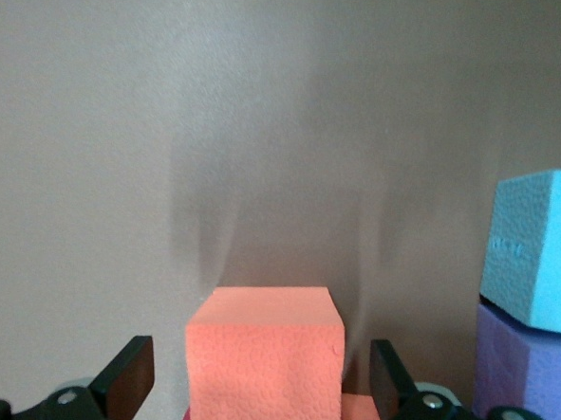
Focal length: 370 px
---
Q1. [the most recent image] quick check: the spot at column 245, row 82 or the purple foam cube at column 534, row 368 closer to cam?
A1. the purple foam cube at column 534, row 368

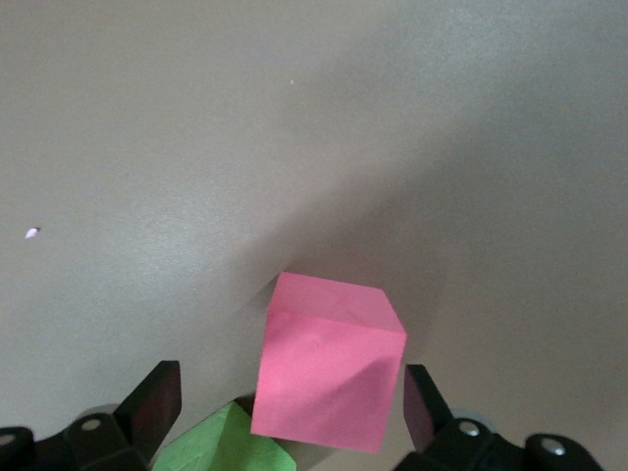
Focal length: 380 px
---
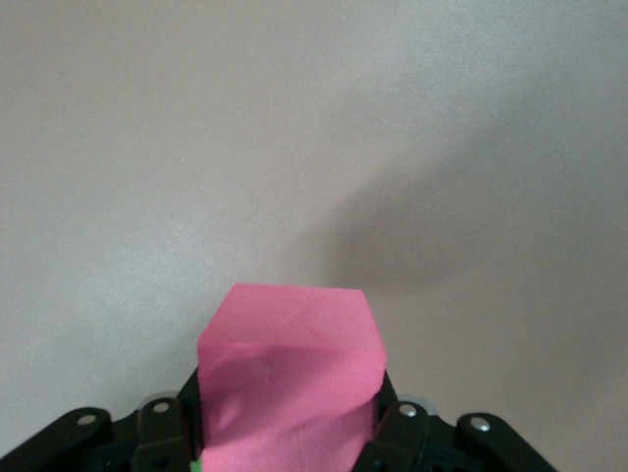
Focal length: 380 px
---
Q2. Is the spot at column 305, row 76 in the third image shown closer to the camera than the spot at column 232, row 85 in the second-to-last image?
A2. no

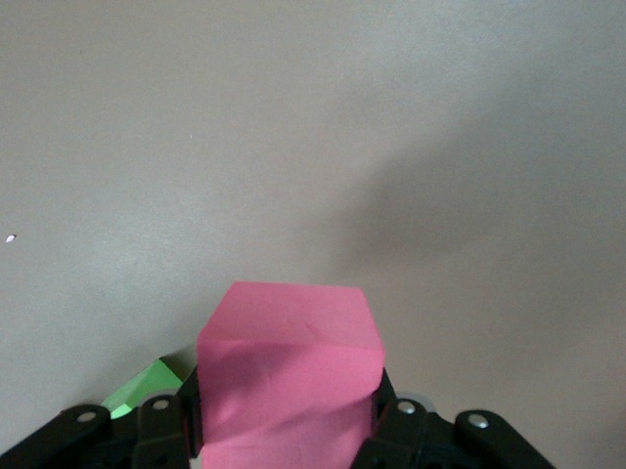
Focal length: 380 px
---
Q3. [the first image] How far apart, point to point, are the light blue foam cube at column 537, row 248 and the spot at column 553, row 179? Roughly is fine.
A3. around 26 millimeters

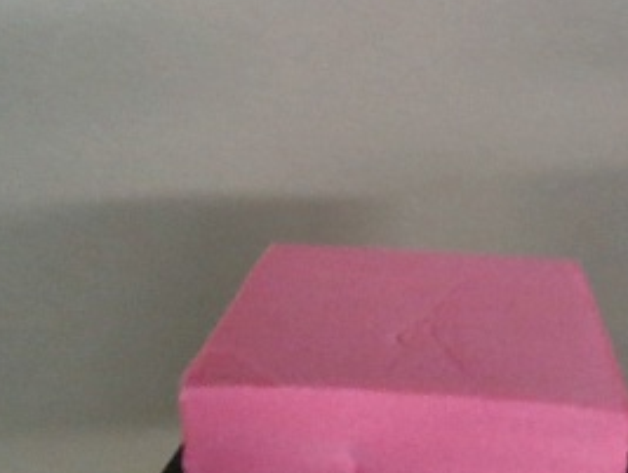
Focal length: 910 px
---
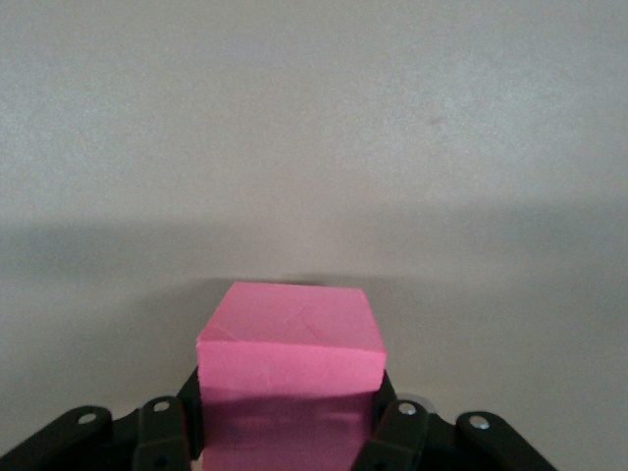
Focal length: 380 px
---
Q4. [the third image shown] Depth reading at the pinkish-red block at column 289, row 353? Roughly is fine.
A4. around 116 millimeters

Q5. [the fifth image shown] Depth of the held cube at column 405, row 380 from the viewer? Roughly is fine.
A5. around 121 millimeters

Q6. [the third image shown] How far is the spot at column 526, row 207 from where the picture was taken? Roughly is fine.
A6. around 265 millimeters

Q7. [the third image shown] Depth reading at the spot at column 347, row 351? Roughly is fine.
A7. around 117 millimeters

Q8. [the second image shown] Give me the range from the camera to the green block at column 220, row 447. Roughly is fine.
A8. around 198 millimeters

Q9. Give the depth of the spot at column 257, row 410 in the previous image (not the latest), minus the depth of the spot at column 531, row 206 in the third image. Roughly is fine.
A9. -142 millimeters

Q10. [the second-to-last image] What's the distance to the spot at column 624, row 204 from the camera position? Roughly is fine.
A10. around 272 millimeters

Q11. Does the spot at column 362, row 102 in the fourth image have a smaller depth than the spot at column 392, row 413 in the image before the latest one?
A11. no

